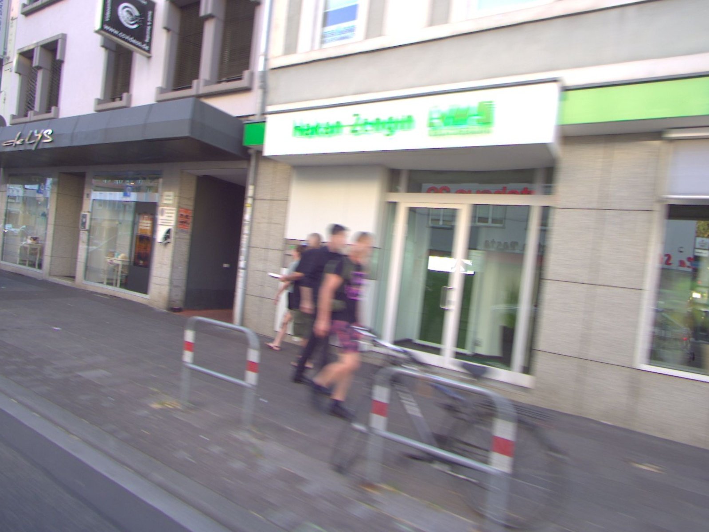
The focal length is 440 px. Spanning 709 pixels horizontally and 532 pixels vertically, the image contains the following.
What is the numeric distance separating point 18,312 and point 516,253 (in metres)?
9.01

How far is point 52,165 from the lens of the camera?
12079 mm

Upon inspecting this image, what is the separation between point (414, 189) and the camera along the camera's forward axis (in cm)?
814

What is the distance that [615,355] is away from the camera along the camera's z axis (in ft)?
16.7

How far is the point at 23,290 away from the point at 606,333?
12069 mm

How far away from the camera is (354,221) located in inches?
278

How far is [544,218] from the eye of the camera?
23.5 feet

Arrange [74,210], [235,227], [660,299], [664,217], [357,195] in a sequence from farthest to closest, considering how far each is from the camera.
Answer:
[74,210], [235,227], [357,195], [660,299], [664,217]

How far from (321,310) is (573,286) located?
321 centimetres

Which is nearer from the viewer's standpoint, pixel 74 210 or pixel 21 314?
pixel 21 314

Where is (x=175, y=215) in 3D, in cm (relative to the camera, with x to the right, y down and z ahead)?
(-389, -106, 946)

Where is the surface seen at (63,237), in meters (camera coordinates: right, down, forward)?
(-8.39, -0.79, 12.51)

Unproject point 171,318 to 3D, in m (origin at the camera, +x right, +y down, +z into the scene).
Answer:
(-3.69, 1.02, 8.73)

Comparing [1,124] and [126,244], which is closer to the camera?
[126,244]

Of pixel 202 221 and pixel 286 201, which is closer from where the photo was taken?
pixel 286 201

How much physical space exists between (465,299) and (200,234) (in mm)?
6054

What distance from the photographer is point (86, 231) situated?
11.3 metres

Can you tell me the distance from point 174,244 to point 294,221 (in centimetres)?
337

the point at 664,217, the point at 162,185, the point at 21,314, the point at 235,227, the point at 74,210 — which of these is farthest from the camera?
the point at 74,210

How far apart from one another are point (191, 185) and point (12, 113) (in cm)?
932

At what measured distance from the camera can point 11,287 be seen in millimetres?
10559

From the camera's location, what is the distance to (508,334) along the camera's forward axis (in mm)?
7563

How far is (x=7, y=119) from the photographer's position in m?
14.4
